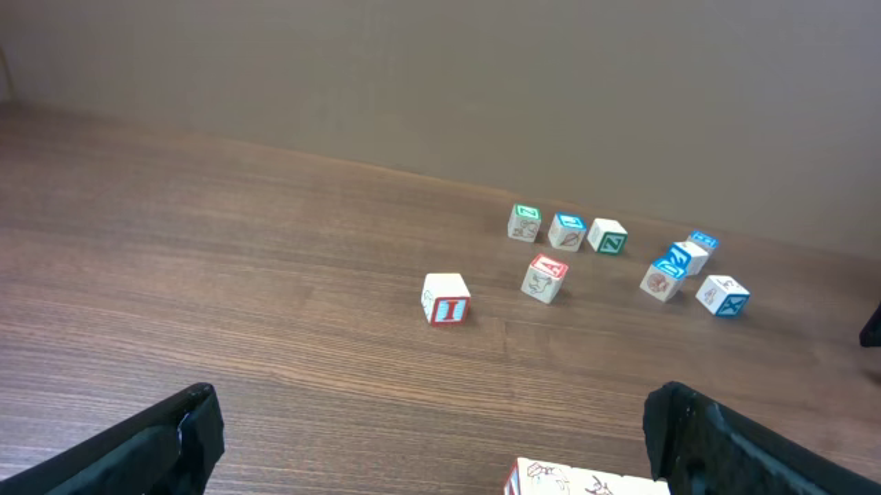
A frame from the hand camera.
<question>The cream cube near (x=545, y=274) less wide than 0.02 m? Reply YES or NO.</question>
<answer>NO</answer>
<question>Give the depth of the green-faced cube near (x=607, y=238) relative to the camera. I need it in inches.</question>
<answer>20.2 in or so.</answer>
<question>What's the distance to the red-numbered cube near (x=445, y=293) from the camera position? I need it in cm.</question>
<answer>It's 35.0 cm away.</answer>
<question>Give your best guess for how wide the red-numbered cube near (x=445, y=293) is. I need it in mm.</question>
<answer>40 mm, roughly.</answer>
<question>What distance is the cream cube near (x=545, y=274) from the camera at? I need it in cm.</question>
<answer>40.6 cm from the camera.</answer>
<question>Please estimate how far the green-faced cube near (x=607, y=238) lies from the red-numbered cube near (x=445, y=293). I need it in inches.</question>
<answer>It's about 9.9 in.</answer>
